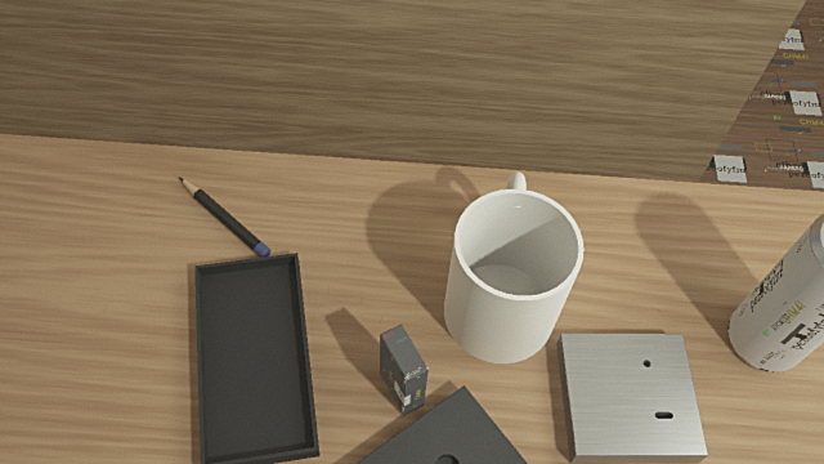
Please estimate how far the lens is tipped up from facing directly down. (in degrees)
31 degrees
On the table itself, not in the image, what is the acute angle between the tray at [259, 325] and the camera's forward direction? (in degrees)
13 degrees
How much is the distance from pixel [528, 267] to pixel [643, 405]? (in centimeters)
12.3 centimeters
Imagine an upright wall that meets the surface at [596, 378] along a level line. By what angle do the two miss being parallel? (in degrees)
90 degrees
